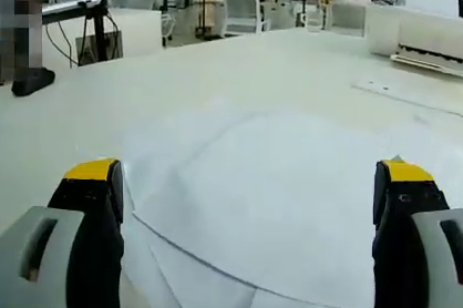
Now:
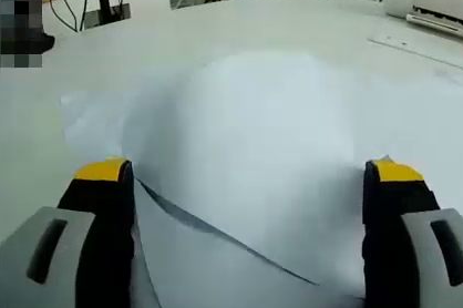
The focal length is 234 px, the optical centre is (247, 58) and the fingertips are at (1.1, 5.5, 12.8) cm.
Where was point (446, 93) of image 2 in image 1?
[423, 139]
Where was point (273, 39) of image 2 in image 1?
[262, 88]
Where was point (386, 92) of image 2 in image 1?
[362, 142]
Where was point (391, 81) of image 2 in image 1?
[368, 131]
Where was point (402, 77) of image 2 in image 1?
[379, 125]
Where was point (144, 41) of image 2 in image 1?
[138, 82]
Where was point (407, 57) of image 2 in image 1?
[387, 103]
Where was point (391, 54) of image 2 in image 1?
[373, 101]
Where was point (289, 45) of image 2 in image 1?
[278, 96]
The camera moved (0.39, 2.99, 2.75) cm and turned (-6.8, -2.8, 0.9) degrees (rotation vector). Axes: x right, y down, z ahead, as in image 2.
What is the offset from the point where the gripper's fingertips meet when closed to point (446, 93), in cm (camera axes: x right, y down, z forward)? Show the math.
Same point in image 1: (423, 139)
Lens distortion: too large to triangulate
Depth ≈ 17.5 cm
Right of the camera ≈ 20.7 cm
Down from the camera ≈ 3.6 cm
Offset = (right, down, depth) - fingertips = (20.7, 3.6, 17.5) - (1.1, 5.5, 12.8) = (19.6, -1.9, 4.7) cm
Between the fingers? no
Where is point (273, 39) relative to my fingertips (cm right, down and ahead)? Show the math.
Same point in image 1: (262, 88)
Lens distortion: small
Corrected for the turn = (262, 88) rotated by (6.8, 2.8, -0.9) degrees = (274, 60)
Shift in y = 60 - 39 = 21 px
Pixels from centre = 60 - 58 = 2 px
Depth = (focal length · move down - pixels from centre · move ahead) / shift = (234 · 2.99 - 2 · 2.75) / 21 = (699.66 - 5.5) / 21 = 694.16 / 21 = 33.1 cm
Right of the camera = (x - centre x) · depth / focal length = (273 - 247) · 33.1 / 234 = 3.7 cm
Down from the camera = (y - centre y) · depth / focal length = (39 - 58) · 33.1 / 234 = -2.7 cm
Offset = (right, down, depth) - fingertips = (3.7, -2.7, 33.1) - (1.1, 5.5, 12.8) = (2.6, -8.2, 20.3) cm
Between the fingers? no
